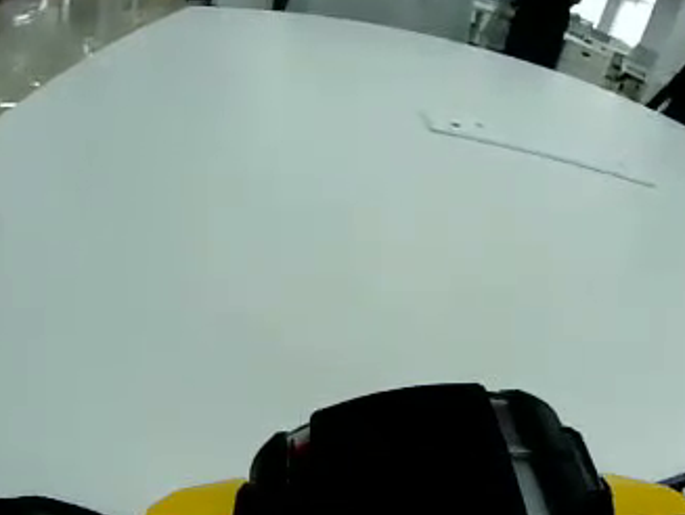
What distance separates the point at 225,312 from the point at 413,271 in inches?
4.26

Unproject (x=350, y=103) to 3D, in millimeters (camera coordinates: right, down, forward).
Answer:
(4, -162, 449)

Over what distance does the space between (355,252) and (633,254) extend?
0.791 feet

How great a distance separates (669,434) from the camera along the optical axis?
0.173 metres

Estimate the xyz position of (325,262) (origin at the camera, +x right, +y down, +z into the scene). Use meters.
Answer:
(-0.009, 0.003, 0.244)

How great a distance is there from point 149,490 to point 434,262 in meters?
0.196

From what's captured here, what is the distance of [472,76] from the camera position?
2.214ft

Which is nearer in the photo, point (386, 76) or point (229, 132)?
point (229, 132)

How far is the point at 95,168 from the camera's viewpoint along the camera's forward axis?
0.290 meters

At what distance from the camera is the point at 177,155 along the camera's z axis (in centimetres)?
31.5

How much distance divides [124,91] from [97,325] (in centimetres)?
32.9

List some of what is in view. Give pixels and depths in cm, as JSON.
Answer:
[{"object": "tape measure", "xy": [417, 495], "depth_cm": 6.9}]

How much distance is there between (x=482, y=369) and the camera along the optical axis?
0.199 metres

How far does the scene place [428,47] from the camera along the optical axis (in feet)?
2.637

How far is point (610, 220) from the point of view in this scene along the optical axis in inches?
13.87

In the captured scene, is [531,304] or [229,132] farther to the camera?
[229,132]

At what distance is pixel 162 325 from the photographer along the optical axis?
0.193m

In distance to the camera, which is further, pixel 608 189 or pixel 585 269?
pixel 608 189
